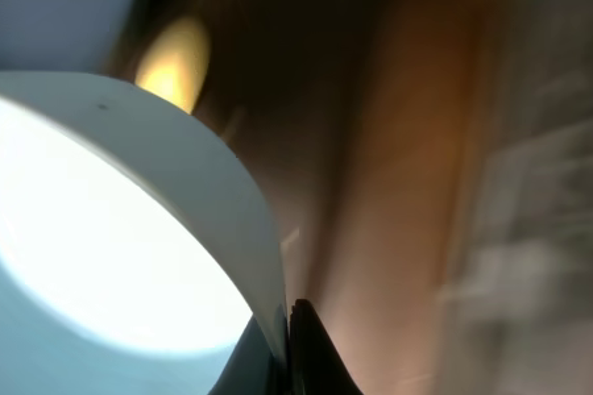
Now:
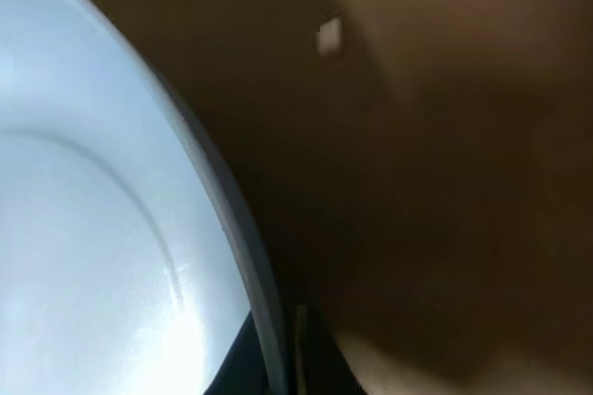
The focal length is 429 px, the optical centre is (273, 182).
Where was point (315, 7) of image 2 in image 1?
out of view
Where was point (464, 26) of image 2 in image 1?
out of view
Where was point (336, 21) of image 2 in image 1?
out of view
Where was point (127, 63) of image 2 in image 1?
out of view
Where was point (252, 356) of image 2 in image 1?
on the gripper
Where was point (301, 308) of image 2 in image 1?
on the gripper
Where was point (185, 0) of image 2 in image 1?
out of view
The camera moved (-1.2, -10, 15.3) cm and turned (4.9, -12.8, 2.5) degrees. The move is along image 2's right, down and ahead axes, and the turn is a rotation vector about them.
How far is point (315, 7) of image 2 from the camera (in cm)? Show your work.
In image 1: out of view, so can't triangulate
Depth by eye ≈ 10.4 cm
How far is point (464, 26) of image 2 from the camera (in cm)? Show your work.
In image 1: out of view, so can't triangulate
Depth by eye ≈ 9.1 cm
